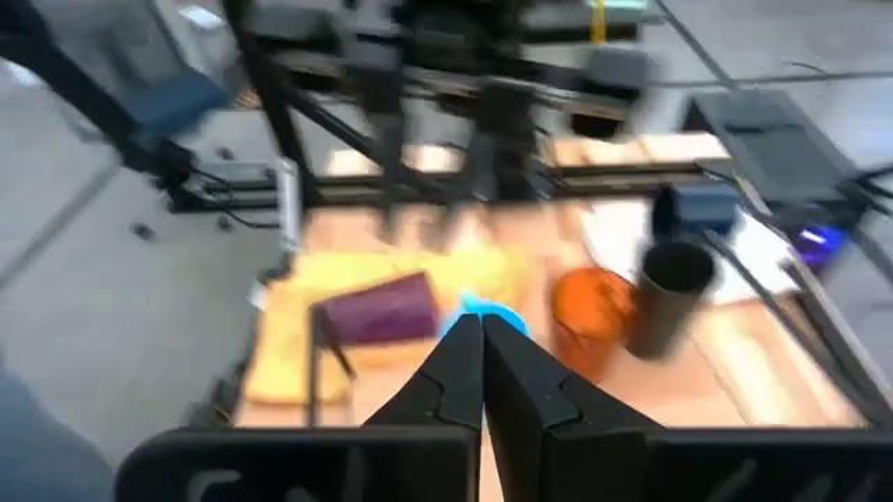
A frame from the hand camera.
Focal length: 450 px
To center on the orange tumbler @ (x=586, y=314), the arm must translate right.
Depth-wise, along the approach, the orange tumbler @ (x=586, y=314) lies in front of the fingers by 29.6 cm.
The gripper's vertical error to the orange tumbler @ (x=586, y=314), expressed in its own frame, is 15.5 cm down.
